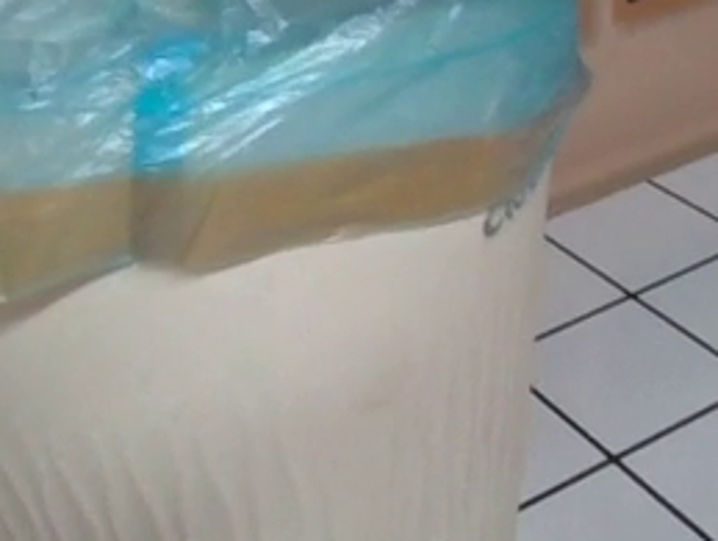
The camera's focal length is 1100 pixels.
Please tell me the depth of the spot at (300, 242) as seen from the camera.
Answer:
10.3 inches
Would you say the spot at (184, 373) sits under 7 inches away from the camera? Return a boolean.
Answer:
False
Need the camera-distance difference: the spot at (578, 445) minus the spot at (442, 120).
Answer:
11.5 inches
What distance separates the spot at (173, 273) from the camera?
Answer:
10.1 inches
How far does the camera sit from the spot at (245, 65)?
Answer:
9.2 inches
